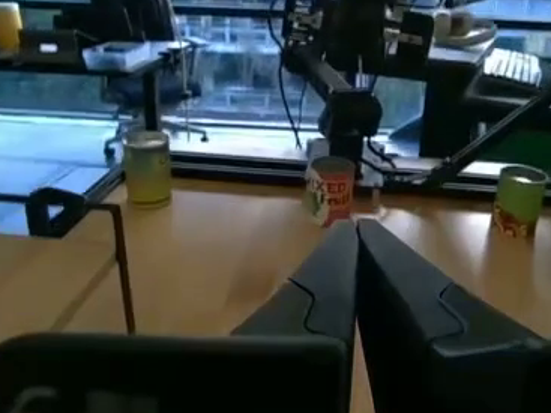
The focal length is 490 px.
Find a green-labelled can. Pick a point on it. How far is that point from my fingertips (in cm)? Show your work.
Where the fingertips would meet: pixel (351, 240), depth ≈ 11.0 cm
Green-labelled can: pixel (520, 194), depth ≈ 66.9 cm
Ahead = object depth − fingertip depth = 66.9 − 11.0 = 55.9 cm
Right of the fingertips ≈ 28.5 cm
Down from the fingertips ≈ 3.5 cm
Straight-line distance = √(ahead² + right² + down²) = √(55.9² + 28.5² + 3.5²) = 62.8 cm
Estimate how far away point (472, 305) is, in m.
0.067
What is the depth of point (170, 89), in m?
3.120
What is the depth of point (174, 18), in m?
2.947
